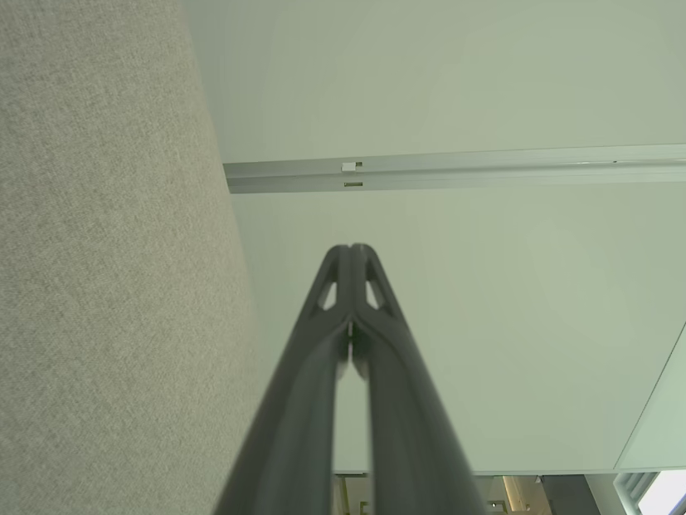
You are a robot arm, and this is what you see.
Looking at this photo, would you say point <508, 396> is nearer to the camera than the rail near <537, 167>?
no
